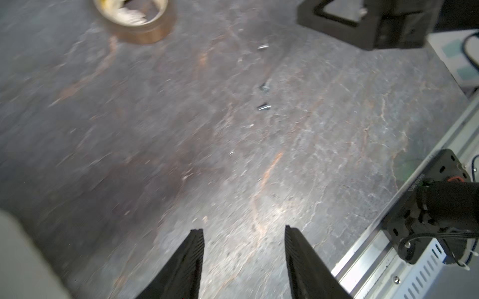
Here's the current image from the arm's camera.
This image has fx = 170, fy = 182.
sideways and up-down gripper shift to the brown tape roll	Left by 12 centimeters and up by 11 centimeters
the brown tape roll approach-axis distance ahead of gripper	18 centimeters
